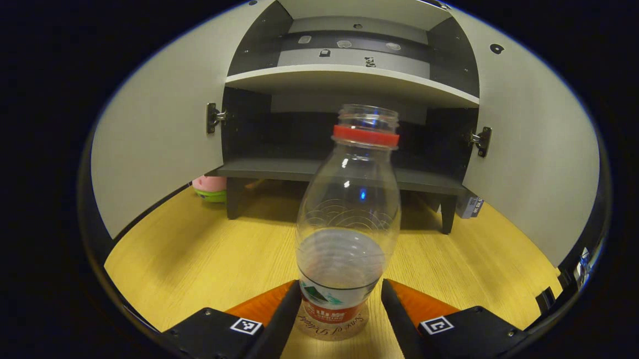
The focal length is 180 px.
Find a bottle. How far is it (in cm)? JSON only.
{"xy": [350, 207], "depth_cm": 8.1}
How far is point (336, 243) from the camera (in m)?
0.09
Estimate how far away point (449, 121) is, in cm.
30.9
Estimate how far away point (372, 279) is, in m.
0.10
